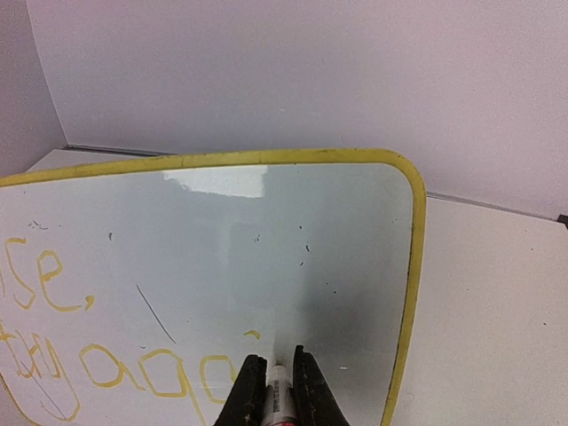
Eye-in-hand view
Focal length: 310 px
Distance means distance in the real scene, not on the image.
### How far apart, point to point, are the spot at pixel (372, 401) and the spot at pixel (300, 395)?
9 cm or so.

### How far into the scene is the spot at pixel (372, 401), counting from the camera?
Approximately 13 cm.

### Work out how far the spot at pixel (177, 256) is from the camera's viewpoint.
That's 13 cm.

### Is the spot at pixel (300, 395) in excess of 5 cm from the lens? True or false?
true

